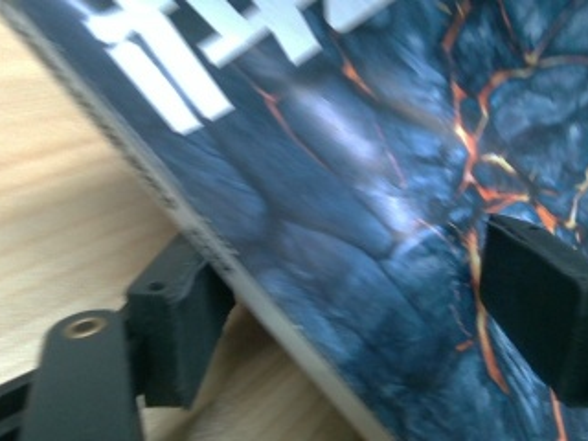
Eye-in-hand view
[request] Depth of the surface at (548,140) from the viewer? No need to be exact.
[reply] Roughly 106 millimeters
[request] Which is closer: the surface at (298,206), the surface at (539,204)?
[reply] The surface at (298,206)
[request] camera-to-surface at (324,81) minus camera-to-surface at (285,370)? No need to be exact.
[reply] Roughly -32 millimeters
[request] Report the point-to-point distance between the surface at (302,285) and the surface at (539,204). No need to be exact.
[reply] Roughly 71 millimeters
